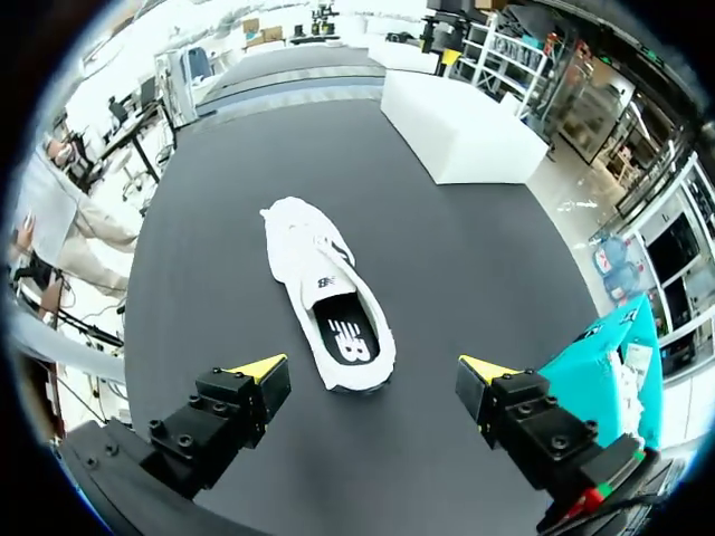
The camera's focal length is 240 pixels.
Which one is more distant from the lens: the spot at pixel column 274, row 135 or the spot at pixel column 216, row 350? spot at pixel column 274, row 135
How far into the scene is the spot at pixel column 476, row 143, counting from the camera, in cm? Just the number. 35.6
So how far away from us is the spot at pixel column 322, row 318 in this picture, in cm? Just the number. 26.6
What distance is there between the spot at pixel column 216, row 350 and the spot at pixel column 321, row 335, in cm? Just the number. 16.5
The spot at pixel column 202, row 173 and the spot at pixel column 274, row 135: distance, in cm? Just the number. 20.6
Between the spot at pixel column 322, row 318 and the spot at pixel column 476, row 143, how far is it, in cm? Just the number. 39.7
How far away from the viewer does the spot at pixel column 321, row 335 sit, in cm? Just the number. 25.0
